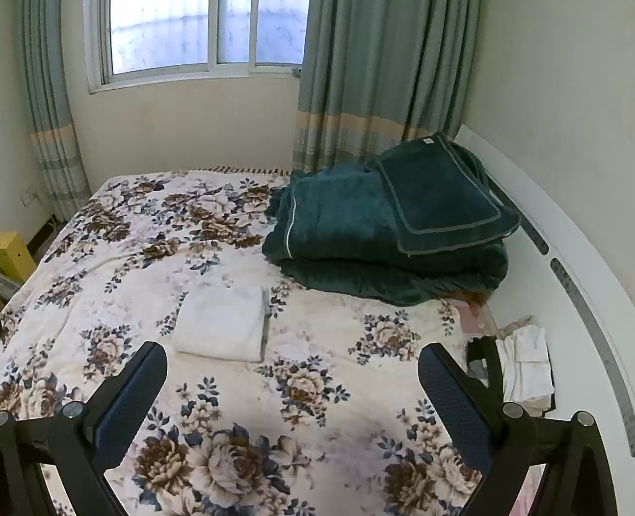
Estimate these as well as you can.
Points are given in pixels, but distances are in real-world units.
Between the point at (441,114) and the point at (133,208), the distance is 162.5 centimeters.
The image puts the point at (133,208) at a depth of 116.3 centimeters.
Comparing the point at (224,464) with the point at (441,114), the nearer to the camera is the point at (224,464).
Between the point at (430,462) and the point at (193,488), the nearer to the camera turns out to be the point at (193,488).
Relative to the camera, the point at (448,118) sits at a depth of 142.6 centimeters.
